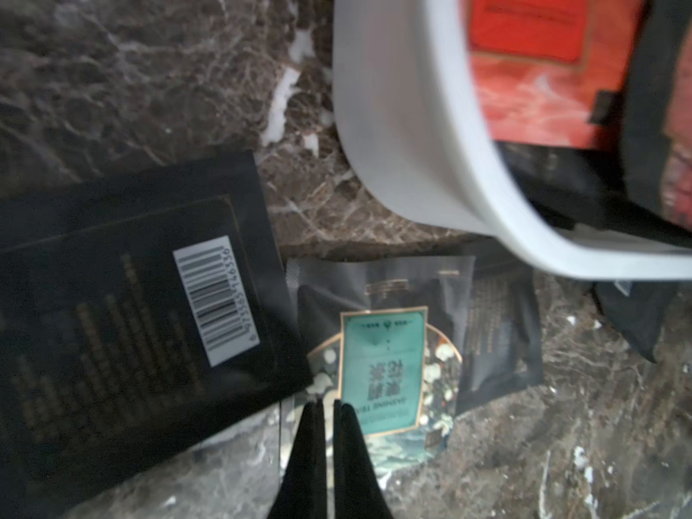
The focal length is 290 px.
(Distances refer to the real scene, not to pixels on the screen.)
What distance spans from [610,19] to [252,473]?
0.563ft

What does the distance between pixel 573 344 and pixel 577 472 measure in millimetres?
86

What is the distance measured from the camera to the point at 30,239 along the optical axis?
0.232 ft

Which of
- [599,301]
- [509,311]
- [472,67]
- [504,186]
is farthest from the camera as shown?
[599,301]

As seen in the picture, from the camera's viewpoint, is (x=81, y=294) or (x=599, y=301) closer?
(x=81, y=294)

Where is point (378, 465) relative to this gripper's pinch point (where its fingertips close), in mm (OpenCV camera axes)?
(16, 34, 30)

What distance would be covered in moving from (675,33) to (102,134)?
0.526 feet

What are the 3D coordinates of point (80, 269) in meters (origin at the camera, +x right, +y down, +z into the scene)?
(-0.070, 0.002, 0.075)

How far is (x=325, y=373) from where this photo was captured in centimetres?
11.0

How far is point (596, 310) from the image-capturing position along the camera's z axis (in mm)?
187

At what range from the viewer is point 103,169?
7.7cm

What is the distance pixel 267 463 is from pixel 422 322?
0.08 metres

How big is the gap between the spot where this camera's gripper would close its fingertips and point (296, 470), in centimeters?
3.2

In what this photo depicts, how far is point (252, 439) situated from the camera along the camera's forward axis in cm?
10.4

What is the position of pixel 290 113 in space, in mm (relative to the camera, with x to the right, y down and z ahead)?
(-19, -46, 96)

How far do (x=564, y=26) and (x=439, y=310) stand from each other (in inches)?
3.72

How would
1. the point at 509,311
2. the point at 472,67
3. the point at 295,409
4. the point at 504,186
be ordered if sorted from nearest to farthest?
1. the point at 504,186
2. the point at 472,67
3. the point at 295,409
4. the point at 509,311

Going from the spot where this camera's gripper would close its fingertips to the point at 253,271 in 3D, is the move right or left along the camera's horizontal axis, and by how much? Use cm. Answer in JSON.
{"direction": "left", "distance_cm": 2.8}

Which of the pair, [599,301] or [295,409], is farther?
[599,301]

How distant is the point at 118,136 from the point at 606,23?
5.36 inches

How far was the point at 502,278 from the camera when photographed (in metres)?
0.14

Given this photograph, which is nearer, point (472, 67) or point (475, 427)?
point (472, 67)

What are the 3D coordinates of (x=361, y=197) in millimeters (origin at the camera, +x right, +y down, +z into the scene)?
(6, -22, 111)

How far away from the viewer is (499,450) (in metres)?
0.16

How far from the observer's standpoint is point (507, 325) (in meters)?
0.14

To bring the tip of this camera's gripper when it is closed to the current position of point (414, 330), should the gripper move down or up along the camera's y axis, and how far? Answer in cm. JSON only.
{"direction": "up", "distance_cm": 2.1}

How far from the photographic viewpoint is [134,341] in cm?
8.2
